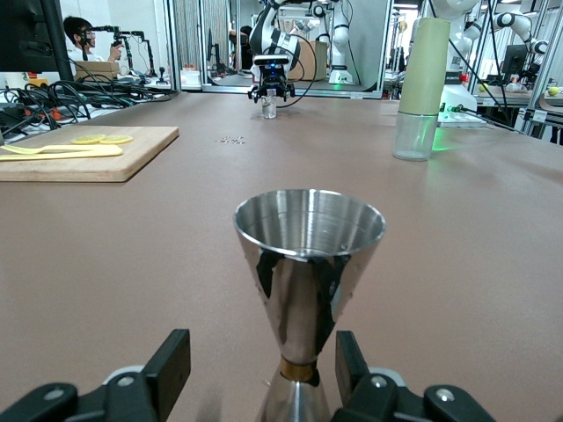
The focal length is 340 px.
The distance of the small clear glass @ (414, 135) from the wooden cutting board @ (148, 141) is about 48.2 centimeters.
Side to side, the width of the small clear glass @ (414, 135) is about 6.6 centimeters.
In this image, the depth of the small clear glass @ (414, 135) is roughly 61.3 centimeters.
